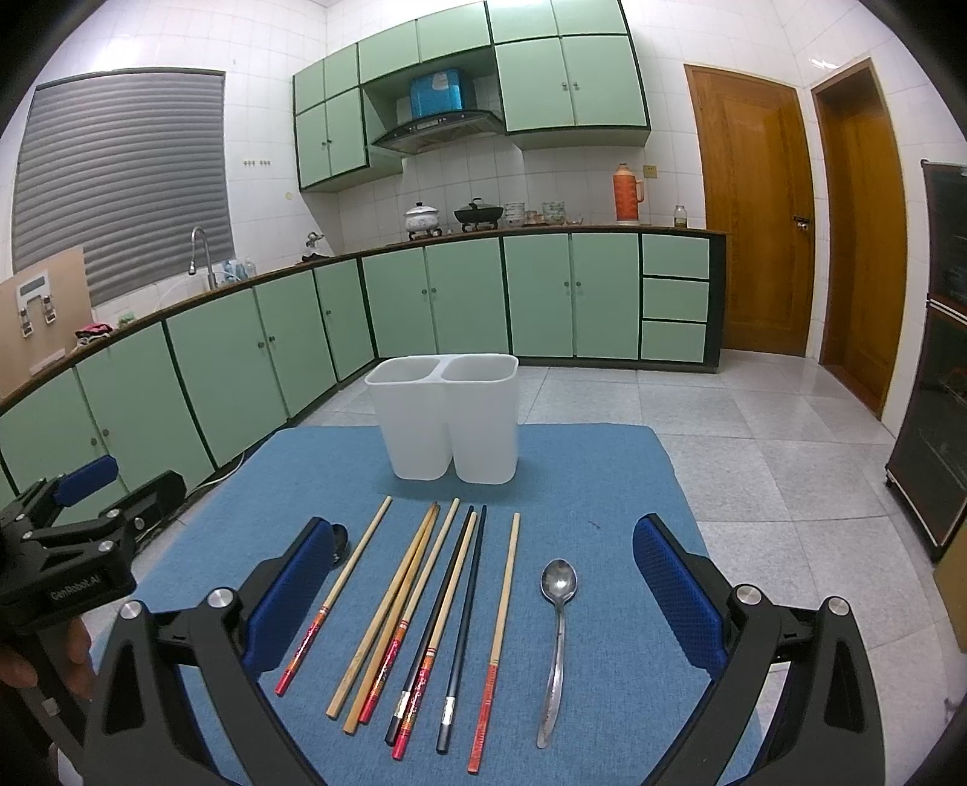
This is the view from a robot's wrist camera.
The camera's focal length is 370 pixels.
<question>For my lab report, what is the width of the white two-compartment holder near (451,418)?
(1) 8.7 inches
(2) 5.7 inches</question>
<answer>2</answer>
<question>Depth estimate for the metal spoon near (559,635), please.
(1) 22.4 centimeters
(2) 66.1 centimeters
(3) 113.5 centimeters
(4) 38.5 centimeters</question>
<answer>1</answer>
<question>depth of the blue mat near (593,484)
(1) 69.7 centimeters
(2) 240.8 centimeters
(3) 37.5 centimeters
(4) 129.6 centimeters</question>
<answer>3</answer>
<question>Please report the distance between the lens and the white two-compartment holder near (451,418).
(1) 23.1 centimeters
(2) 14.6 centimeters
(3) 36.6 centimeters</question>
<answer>3</answer>
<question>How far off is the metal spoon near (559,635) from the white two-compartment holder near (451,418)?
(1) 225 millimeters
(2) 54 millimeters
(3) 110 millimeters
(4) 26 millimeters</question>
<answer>1</answer>
